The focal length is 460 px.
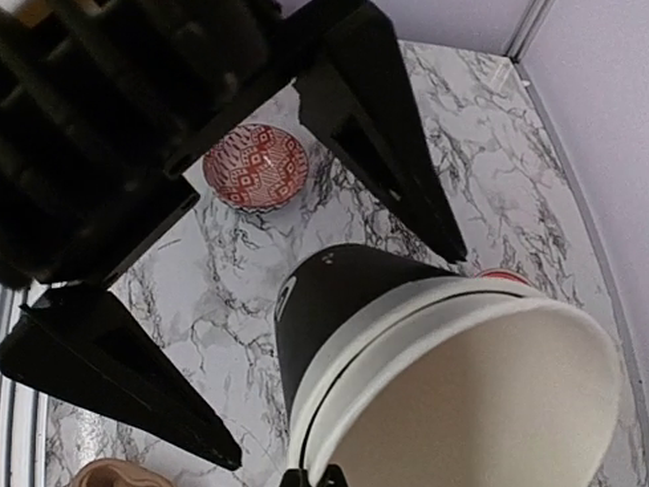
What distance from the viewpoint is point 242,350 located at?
448mm

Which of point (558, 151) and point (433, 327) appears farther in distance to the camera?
point (558, 151)

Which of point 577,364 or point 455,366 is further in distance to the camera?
point 455,366

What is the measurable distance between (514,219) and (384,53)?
0.539 m

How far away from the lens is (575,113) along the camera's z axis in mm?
680

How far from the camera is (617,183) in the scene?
0.592 m

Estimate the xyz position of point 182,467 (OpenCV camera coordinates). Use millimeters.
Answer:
(-133, 211, 381)

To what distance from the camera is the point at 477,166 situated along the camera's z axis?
0.630m

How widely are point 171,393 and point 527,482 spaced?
4.51 inches

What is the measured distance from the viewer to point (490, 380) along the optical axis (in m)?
0.134

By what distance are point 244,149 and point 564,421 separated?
484 mm

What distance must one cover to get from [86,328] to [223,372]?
340 mm

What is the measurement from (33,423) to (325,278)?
40.1cm

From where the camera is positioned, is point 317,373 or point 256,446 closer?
point 317,373

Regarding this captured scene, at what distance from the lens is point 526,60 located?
804mm

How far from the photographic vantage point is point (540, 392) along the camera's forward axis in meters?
0.122

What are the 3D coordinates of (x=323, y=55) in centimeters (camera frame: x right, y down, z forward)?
(0.0, -5.0, 11.4)

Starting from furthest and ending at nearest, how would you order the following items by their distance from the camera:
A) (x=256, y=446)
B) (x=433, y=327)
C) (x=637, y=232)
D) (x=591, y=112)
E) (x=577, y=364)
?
(x=591, y=112) > (x=637, y=232) > (x=256, y=446) > (x=577, y=364) > (x=433, y=327)

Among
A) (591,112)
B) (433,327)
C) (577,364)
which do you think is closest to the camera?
(433,327)

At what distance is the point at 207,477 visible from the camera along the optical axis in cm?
38.2

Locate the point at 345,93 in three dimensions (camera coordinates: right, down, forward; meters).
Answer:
(0.006, -0.041, 0.120)

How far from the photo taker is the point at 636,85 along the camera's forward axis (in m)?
0.539

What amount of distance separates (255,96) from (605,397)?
12.4 centimetres
